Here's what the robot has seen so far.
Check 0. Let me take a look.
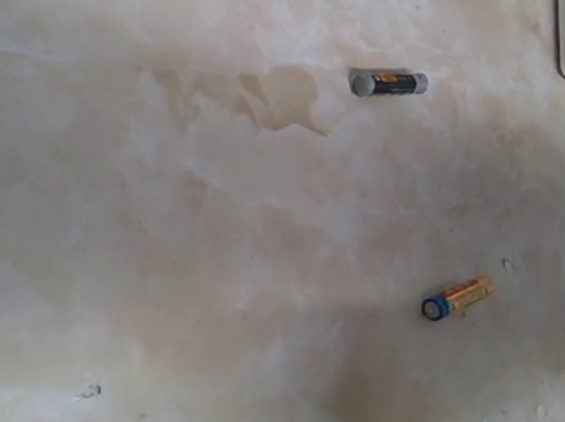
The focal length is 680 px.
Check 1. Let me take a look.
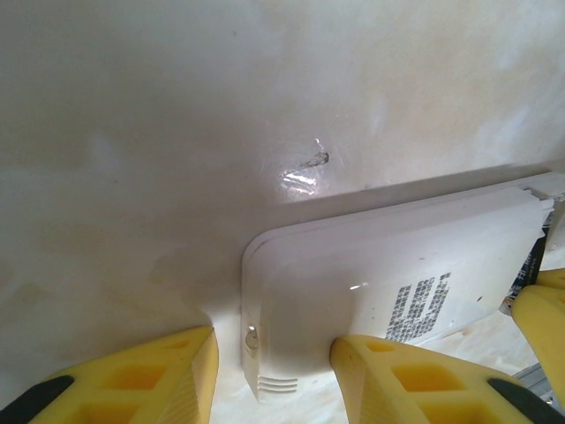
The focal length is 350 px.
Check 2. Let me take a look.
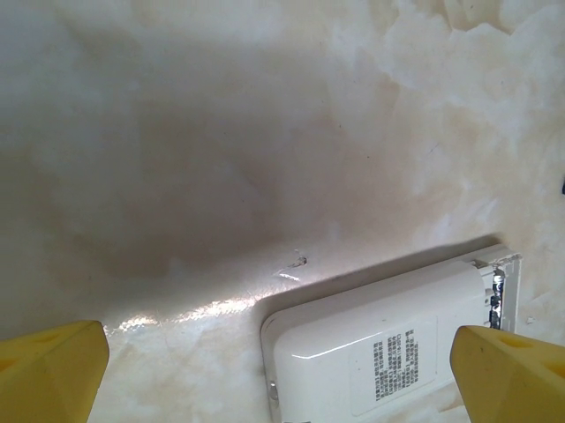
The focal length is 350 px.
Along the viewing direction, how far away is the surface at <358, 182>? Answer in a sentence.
The surface at <358, 182> is at a depth of 13.2 cm.
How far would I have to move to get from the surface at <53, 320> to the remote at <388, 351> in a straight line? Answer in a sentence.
From the surface at <53, 320> to the remote at <388, 351> it is 11.3 cm.
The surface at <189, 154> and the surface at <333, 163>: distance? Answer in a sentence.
The actual distance between the surface at <189, 154> and the surface at <333, 163> is close to 5.1 cm.
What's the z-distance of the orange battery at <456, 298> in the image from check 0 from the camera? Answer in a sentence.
By my estimate, the orange battery at <456, 298> in the image from check 0 is 29.8 cm from the camera.
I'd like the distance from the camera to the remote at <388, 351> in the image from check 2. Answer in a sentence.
The z-distance from the camera to the remote at <388, 351> in the image from check 2 is 12.9 cm.
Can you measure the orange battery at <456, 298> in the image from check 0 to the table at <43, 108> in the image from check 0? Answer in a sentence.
The estimated distance from the table at <43, 108> in the image from check 0 to the orange battery at <456, 298> in the image from check 0 is 19.2 cm.
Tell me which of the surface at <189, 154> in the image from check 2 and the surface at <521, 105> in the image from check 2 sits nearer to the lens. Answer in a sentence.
Depth-wise, of the surface at <189, 154> in the image from check 2 and the surface at <521, 105> in the image from check 2, the nearer is the surface at <189, 154> in the image from check 2.
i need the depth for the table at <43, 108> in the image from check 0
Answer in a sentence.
Along the camera's viewing axis, the table at <43, 108> in the image from check 0 is 19.2 cm out.
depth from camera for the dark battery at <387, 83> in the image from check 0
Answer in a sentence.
The depth of the dark battery at <387, 83> in the image from check 0 is 28.7 cm.
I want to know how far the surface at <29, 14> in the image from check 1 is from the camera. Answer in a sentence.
The camera depth at the surface at <29, 14> in the image from check 1 is 4.5 cm.
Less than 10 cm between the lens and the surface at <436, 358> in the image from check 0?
No
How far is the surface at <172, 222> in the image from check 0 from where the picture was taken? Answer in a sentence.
The depth of the surface at <172, 222> in the image from check 0 is 21.6 cm.
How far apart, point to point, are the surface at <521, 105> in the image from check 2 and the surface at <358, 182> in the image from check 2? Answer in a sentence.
The surface at <521, 105> in the image from check 2 and the surface at <358, 182> in the image from check 2 are 9.5 cm apart.
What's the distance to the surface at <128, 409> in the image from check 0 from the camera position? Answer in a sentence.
By my estimate, the surface at <128, 409> in the image from check 0 is 19.8 cm from the camera.
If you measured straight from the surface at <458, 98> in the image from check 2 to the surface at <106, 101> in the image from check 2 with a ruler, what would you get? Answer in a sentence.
A straight line from the surface at <458, 98> in the image from check 2 to the surface at <106, 101> in the image from check 2 would be 13.3 cm long.
